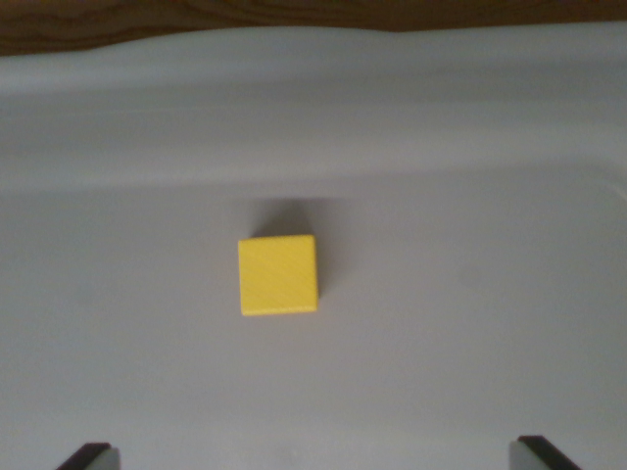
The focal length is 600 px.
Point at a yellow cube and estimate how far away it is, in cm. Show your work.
Pixel: (277, 264)
Edges: (240, 277), (316, 273)
Span in the image = √((316 - 240)² + (277 - 273)²) = 76 px
True span ≈ 4.3 cm
Depth = focal length × true span / span in the image = 600 × 4.3 / 76 = 33.9 cm
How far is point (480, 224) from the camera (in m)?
0.38
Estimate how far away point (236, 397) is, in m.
0.39
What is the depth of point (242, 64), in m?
0.27
